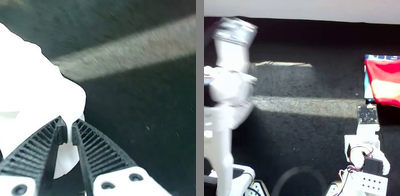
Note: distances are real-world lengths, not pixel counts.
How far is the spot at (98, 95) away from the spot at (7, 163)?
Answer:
223 millimeters
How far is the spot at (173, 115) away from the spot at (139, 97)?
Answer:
61 millimeters
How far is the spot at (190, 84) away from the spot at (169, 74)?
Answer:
36 millimeters
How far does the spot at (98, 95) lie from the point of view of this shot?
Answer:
300 millimeters
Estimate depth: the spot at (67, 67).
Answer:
297 millimeters
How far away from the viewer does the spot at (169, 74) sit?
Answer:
304 millimeters
